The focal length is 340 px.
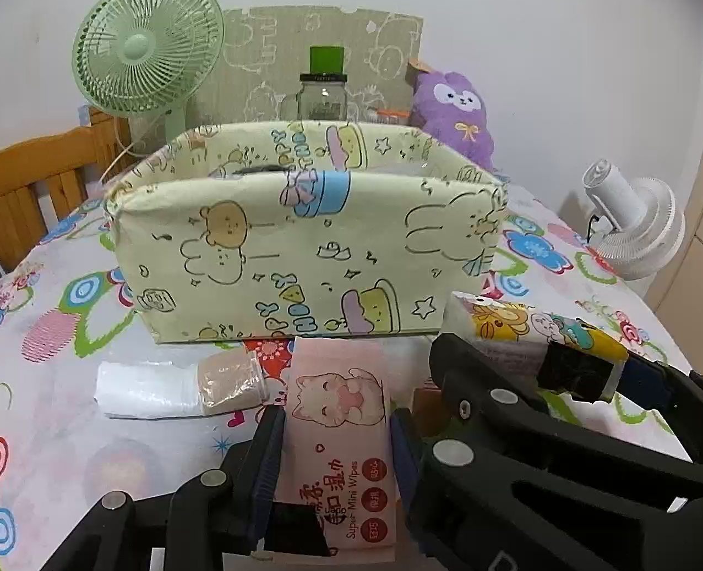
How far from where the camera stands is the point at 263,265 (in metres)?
0.15

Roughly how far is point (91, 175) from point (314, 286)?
702 mm

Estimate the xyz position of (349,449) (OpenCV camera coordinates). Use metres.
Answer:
(0.000, 0.052, 0.099)

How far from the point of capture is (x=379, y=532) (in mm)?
80

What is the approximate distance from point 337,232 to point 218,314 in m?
0.08

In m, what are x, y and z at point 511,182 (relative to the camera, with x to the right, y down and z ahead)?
(0.281, -0.189, 0.535)

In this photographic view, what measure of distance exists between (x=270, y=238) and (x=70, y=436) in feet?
0.50

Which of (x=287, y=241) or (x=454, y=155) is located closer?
(x=287, y=241)

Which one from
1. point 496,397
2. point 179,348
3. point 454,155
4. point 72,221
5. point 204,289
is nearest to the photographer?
point 496,397

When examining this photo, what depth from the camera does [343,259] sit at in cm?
16.1

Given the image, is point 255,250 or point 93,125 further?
point 93,125

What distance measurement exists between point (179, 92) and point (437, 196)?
40.8 cm

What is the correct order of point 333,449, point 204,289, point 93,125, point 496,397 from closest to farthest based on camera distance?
point 496,397, point 333,449, point 204,289, point 93,125

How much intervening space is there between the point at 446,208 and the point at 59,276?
0.33m

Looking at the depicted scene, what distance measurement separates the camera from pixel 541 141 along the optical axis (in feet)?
2.14

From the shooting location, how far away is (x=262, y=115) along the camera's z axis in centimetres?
57.4

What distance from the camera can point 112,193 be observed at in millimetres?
120

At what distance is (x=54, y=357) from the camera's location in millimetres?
160

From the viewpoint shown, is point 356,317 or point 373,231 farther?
point 356,317

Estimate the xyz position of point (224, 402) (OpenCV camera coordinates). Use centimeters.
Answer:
(-5.9, 5.4, 14.3)

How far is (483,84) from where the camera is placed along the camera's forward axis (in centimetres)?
57.4

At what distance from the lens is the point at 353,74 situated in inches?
21.67

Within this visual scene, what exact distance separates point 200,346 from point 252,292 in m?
0.05
